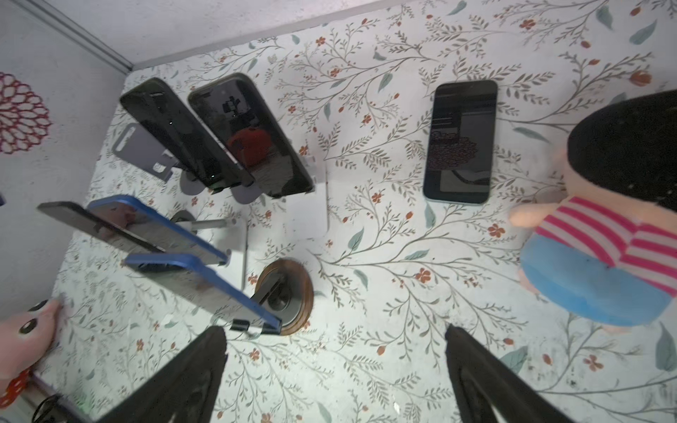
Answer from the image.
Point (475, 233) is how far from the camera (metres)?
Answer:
0.264 metres
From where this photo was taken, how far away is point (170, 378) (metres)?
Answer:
0.066 metres
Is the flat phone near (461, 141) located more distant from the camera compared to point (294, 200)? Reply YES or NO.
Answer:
NO
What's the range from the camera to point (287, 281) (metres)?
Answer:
0.322 metres
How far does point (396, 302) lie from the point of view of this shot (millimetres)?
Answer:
278 millimetres
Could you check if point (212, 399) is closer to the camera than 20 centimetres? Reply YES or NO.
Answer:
YES
